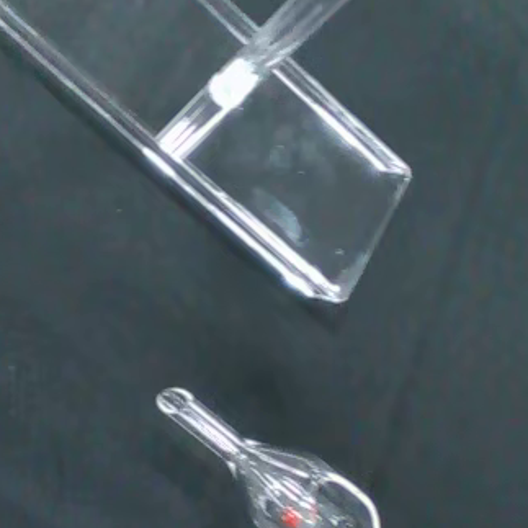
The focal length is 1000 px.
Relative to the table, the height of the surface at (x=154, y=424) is 0.0 cm.
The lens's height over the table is 32.9 cm.
